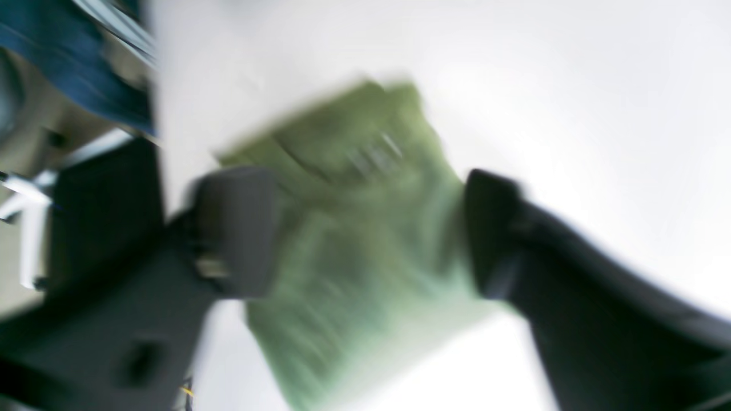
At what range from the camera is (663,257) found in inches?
8.45

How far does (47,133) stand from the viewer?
119.5cm

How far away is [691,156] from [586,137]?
0.072 m

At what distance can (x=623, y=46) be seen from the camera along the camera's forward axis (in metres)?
0.256

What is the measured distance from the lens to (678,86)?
0.793 ft

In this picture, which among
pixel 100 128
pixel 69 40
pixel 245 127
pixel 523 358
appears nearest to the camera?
pixel 523 358

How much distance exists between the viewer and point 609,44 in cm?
25.9

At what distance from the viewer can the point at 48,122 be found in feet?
3.964

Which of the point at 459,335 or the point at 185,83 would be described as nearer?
the point at 459,335

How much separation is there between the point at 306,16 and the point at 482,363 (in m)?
0.345

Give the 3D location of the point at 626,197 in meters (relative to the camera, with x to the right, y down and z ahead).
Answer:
(0.191, -0.006, 0.228)

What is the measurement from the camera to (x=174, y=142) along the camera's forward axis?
29.7 centimetres

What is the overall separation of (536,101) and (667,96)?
9.7cm

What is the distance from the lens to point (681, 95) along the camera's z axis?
240mm

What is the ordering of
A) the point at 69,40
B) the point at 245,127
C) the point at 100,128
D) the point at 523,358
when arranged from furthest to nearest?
the point at 100,128, the point at 69,40, the point at 245,127, the point at 523,358

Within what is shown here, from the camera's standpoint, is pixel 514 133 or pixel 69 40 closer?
pixel 514 133

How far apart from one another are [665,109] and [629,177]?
2.55 inches

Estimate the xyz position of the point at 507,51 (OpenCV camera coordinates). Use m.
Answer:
(0.123, -0.135, 0.272)

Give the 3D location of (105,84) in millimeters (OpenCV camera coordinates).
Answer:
(-661, -307, 784)

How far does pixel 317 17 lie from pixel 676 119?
32.1 cm

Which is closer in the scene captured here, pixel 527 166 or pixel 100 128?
pixel 527 166

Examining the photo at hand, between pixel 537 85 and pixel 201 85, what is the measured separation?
31.1 cm

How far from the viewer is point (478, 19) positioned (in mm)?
285
